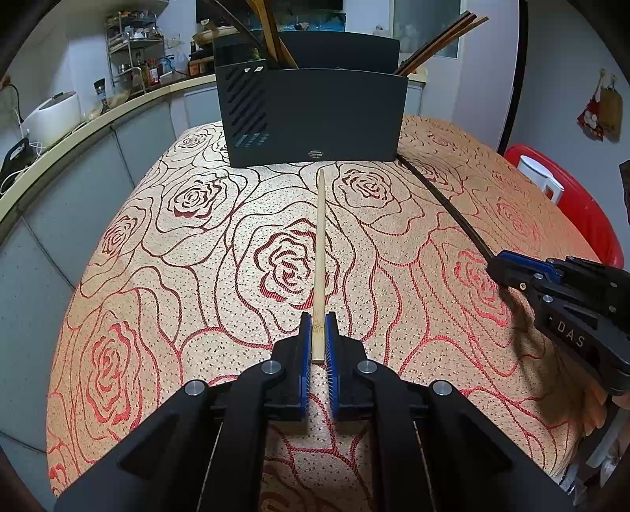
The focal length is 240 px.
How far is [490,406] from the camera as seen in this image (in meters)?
0.09

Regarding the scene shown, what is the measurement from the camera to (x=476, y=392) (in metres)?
0.10

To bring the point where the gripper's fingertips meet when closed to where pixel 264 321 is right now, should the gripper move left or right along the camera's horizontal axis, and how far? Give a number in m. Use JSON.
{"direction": "left", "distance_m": 0.028}

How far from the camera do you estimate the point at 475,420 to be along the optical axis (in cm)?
4.4

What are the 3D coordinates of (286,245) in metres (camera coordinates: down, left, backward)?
(-0.011, 0.020, -0.174)

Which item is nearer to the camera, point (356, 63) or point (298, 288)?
point (298, 288)

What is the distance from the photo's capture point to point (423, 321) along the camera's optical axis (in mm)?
131

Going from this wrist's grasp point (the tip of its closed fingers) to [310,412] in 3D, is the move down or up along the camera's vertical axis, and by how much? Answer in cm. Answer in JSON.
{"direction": "down", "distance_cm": 3.7}

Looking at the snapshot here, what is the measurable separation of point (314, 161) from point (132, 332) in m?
0.25

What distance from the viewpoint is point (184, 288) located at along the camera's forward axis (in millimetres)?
146

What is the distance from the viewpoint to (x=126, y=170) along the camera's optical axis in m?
0.59

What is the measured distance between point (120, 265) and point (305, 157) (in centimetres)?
22.7

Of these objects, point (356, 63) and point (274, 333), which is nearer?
point (274, 333)

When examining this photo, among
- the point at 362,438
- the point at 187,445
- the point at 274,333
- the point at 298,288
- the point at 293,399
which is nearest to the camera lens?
the point at 187,445

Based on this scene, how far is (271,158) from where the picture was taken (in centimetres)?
26.3

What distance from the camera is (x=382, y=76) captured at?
0.637 ft

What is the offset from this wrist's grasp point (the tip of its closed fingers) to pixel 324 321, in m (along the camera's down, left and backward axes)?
(-0.001, -0.006, -0.002)

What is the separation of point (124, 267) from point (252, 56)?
0.757 ft

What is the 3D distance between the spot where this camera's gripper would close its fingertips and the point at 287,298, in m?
0.02

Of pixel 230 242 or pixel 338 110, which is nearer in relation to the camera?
pixel 230 242

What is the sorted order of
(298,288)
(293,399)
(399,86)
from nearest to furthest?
(293,399)
(298,288)
(399,86)

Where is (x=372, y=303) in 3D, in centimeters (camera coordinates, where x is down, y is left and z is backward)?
(2.5, -3.5, -14.1)

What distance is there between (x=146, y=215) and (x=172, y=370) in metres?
0.18

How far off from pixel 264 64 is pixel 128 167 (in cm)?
72.5

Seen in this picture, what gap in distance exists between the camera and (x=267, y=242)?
17.7 cm

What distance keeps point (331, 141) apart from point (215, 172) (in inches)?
5.60

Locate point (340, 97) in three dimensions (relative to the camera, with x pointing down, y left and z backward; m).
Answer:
(-0.173, -0.027, -0.212)
